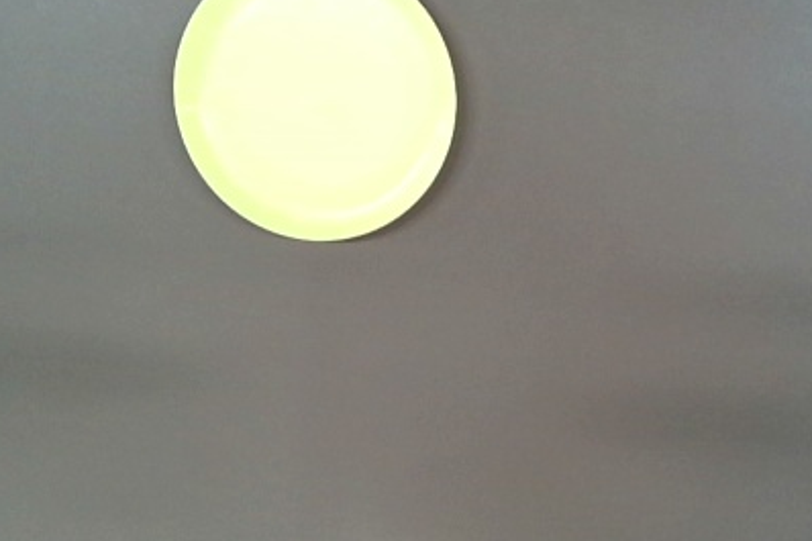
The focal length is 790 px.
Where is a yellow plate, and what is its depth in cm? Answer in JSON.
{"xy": [315, 101], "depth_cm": 52.7}
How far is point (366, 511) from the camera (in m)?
0.618
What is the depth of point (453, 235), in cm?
55.6
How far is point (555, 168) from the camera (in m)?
0.541
